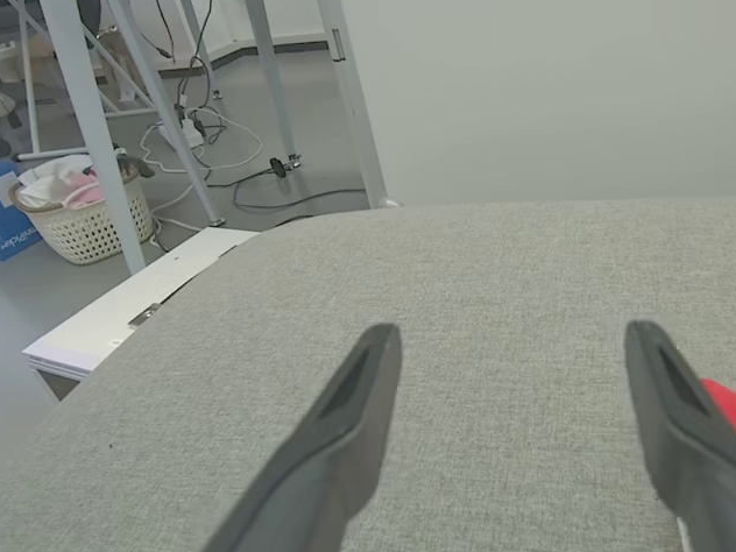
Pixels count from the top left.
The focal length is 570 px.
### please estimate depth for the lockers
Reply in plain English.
I can't see the lockers here.

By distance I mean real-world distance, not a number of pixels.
### Pixel 37,121 from pixel 582,506, distance? Reply in plain English.
Roughly 284.3 cm.

### How far off is the basket from whoever took this picture? Reply in plain English.
Looks like 142.9 cm.

### Give me the depth of pixel 434,142. Reply in plain English.
70.4 cm, roughly.

